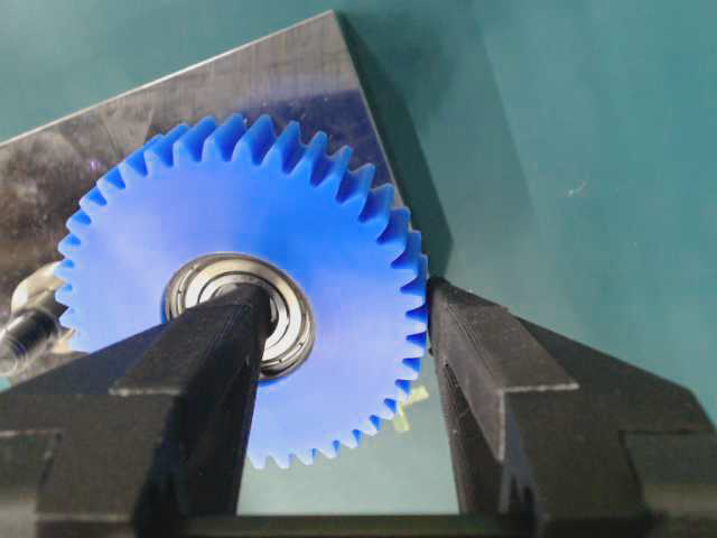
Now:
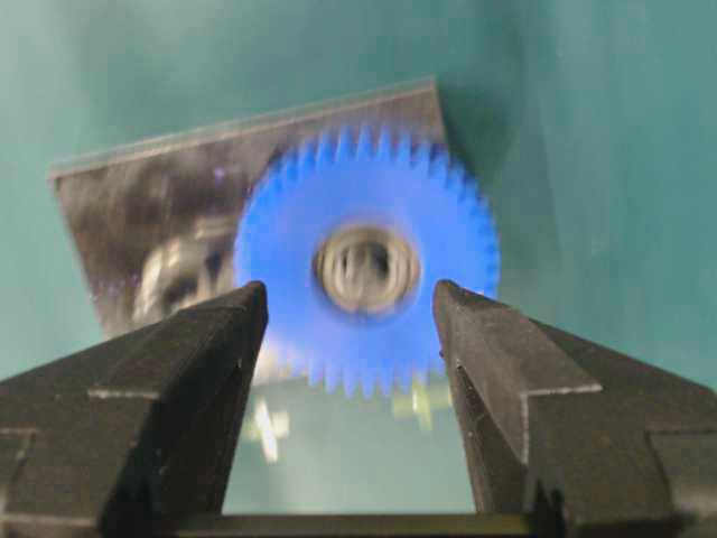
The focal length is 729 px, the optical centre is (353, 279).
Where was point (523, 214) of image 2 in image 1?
[479, 157]
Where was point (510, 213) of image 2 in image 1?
[462, 158]
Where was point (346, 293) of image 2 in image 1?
hidden
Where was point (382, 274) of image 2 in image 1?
moved
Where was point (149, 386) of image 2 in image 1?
on the gripper
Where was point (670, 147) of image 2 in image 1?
[652, 47]
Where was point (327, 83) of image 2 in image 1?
[214, 28]
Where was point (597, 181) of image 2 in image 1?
[565, 103]
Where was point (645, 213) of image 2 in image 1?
[632, 135]
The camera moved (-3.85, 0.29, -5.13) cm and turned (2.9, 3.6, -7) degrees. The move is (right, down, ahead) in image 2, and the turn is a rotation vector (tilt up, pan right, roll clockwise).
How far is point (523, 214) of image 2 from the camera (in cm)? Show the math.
In image 1: (479, 157)
Lens distortion: small
Without the rotation = (479, 157) rotated by (-2.9, -3.6, 7) degrees = (443, 209)
Disparity in x = 443 - 523 = -80 px
Pixels from centre = 443 - 353 = 90 px
Depth = (focal length * move right - pixels from centre * move ahead) / disparity = (729 * (-3.85) - 90 * (-5.13)) / (-80) = (-2806.65 - (-461.7)) / (-80) = -2344.95 / (-80) = 29.3 cm
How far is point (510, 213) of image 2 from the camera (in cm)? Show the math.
In image 1: (462, 158)
Lens distortion: small
Without the rotation = (462, 158) rotated by (-2.9, -3.6, 7) degrees = (427, 208)
Disparity in x = 427 - 510 = -83 px
Pixels from centre = 427 - 353 = 74 px
Depth = (focal length * move right - pixels from centre * move ahead) / disparity = (729 * (-3.85) - 74 * (-5.13)) / (-83) = (-2806.65 - (-379.62)) / (-83) = -2427.03 / (-83) = 29.2 cm
